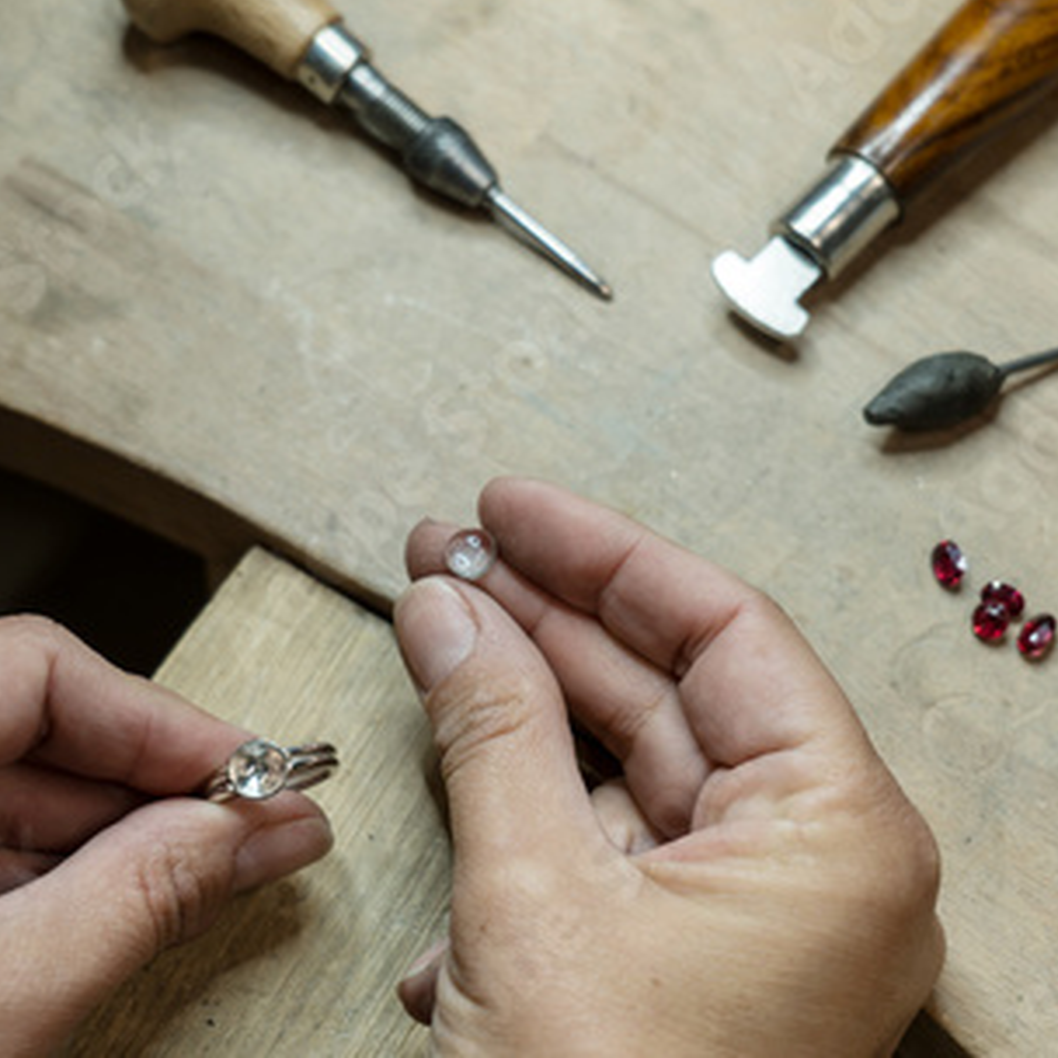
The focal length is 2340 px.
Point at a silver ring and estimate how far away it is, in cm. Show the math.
Position in the image: (269, 770)
Edge pixels: (207, 784), (339, 756)
Apparent size = sqrt((339 - 207)^2 + (784 - 756)^2) = 135 px
Real size ≈ 2.1 cm
Depth = focal length * real size / apparent size = 2340 * 2.1 / 135 = 36.4 cm
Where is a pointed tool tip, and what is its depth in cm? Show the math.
Position in the image: (544, 241)
Edge pixels: (488, 196), (610, 297)
Apparent size = sqrt((610 - 488)^2 + (297 - 196)^2) = 158 px
Real size ≈ 2.8 cm
Depth = focal length * real size / apparent size = 2340 * 2.8 / 158 = 41.5 cm
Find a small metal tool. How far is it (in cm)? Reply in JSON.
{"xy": [955, 388], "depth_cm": 39.9}
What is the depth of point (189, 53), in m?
0.438
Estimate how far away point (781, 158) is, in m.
0.430
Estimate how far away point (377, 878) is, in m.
0.373
